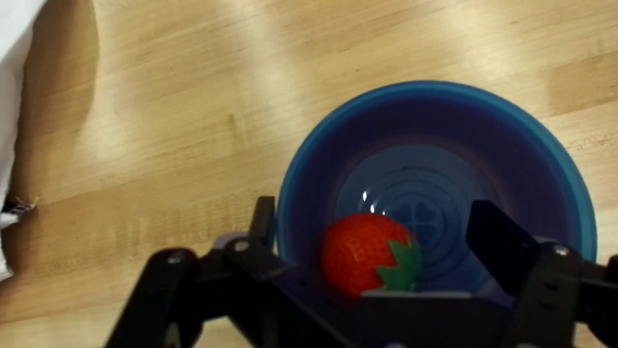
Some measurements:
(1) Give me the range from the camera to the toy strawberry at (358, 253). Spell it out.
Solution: fifteen centimetres
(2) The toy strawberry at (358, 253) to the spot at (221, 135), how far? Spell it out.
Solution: thirteen centimetres
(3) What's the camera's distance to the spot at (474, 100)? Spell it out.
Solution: fourteen centimetres
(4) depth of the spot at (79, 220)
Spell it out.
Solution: twenty-five centimetres
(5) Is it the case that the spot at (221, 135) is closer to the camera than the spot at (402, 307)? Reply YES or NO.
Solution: NO
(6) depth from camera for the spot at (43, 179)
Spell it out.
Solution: twenty-six centimetres
